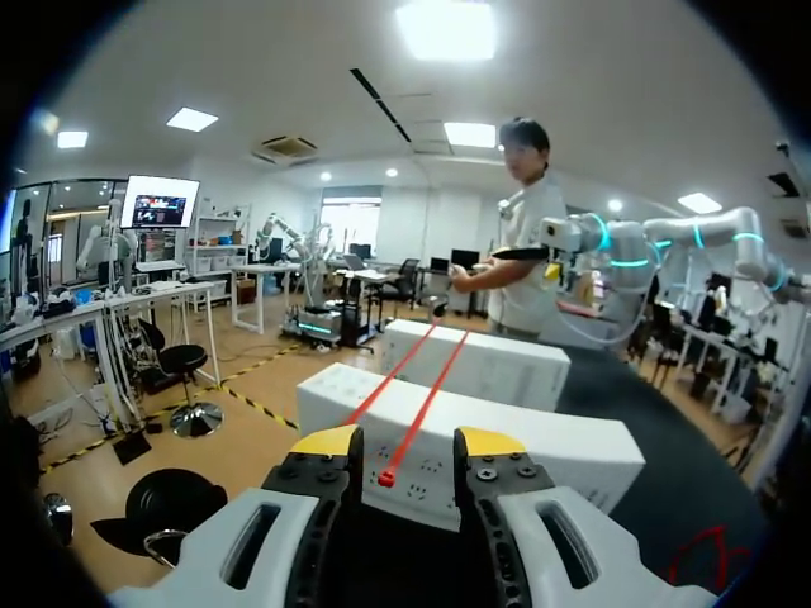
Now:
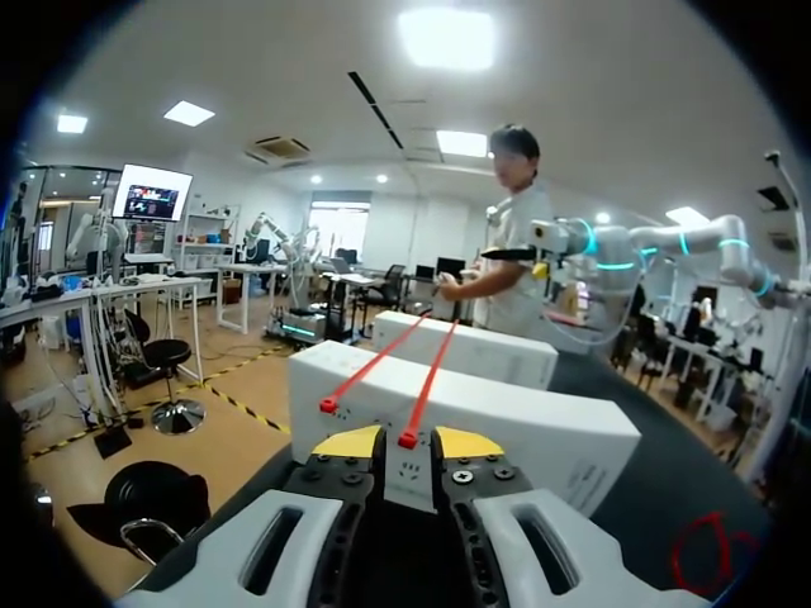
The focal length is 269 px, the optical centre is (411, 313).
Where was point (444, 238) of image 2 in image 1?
[457, 230]
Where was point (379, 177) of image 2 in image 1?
[389, 172]
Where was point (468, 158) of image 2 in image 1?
[478, 149]
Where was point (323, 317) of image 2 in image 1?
[339, 314]
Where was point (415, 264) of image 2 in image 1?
[429, 256]
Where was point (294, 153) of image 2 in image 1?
[301, 152]
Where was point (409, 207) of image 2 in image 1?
[421, 199]
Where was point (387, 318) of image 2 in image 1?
[398, 329]
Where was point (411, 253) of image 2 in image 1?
[424, 246]
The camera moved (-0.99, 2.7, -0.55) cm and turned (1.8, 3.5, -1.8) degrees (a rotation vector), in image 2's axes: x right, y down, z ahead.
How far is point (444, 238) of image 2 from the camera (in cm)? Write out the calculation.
Match in image 1: (457, 230)
Lens distortion: small
Corrected for the turn = (457, 230) rotated by (-1.8, -3.5, 1.8) degrees = (442, 241)
Disparity in y = 241 - 238 = 3 px, too small to triangulate
Depth by eye ≈ 505.4 cm
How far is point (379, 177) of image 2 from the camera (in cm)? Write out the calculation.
Match in image 1: (389, 172)
Lens distortion: too large to triangulate
Depth by eye ≈ 435.0 cm
